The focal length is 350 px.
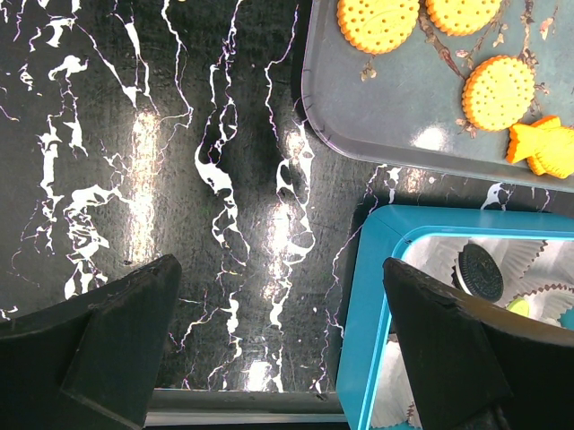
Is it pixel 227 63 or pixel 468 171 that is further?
pixel 468 171

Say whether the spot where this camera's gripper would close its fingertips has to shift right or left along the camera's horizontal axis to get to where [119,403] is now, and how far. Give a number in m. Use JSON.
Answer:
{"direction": "left", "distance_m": 0.044}

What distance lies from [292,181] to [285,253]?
5.4 centimetres

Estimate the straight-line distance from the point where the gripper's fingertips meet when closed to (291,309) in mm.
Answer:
133

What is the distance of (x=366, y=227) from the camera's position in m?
0.254

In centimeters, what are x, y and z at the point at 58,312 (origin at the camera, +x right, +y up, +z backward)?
(-5.5, -2.3, -8.3)

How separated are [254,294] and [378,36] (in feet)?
0.629

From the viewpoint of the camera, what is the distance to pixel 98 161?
0.217 meters

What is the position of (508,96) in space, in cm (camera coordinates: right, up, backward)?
(14.7, 8.1, -23.0)

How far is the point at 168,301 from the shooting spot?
133 mm

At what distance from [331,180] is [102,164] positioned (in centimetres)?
15.0

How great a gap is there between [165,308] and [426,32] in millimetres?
221

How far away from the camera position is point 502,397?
70 mm

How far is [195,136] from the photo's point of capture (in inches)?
8.75

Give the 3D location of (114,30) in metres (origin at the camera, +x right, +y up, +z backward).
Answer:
(-0.100, 0.108, -0.198)

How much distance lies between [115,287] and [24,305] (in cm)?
19.0

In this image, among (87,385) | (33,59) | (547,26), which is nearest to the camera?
(87,385)

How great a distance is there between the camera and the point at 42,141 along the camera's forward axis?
209 millimetres

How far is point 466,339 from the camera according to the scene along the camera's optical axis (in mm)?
83

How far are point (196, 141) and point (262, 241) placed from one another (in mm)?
81

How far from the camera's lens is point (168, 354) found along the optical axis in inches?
10.46

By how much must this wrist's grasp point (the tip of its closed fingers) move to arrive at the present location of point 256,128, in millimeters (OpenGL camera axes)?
(-19, 78, -78)

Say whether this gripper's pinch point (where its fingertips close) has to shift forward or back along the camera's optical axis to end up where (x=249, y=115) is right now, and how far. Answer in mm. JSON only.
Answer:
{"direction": "forward", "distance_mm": 74}

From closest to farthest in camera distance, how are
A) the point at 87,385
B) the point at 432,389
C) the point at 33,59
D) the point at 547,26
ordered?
the point at 87,385 → the point at 432,389 → the point at 33,59 → the point at 547,26

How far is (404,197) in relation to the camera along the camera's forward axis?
259mm

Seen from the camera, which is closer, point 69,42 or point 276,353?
point 69,42
